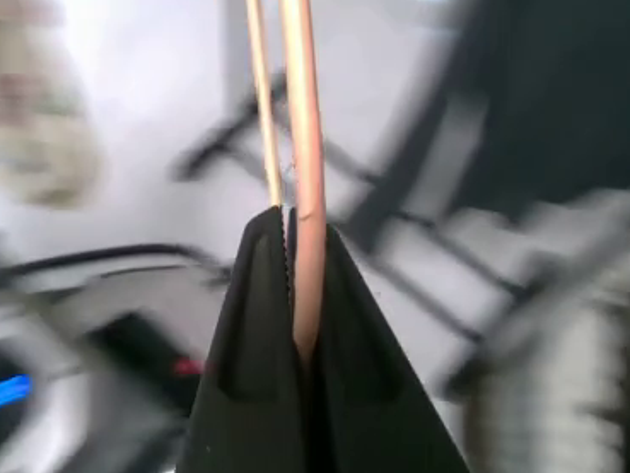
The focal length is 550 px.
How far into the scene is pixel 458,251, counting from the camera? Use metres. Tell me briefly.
The distance between the lens and pixel 458,251 is 1.26 m.
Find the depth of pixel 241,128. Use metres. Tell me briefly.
In this image, the depth of pixel 241,128 is roughly 1.31 m.
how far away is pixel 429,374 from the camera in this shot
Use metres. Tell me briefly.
From the viewpoint of this photo, pixel 429,374 is 1.14 m away.
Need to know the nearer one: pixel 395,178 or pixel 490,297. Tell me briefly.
From the camera's viewpoint, the closer of pixel 395,178 and pixel 490,297 is pixel 395,178.
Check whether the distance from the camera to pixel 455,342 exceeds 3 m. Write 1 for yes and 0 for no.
0
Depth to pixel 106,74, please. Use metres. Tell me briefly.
Measured from the camera, pixel 106,74 is 1.34 m away.
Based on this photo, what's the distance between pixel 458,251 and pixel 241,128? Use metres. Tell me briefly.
Pixel 241,128 lies at a distance from pixel 458,251 of about 0.57 m.
